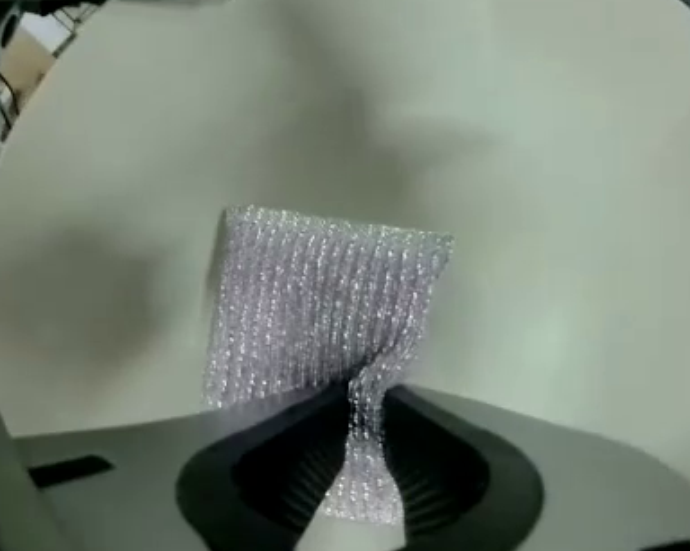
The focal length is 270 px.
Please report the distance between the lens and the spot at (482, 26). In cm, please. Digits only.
8.5
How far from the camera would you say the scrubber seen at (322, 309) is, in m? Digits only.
0.114
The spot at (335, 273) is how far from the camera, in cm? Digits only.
11.3
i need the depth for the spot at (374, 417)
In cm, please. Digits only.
10.7
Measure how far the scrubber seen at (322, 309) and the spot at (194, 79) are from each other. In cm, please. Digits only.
11.5
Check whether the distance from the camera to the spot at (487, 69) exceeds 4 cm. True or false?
true
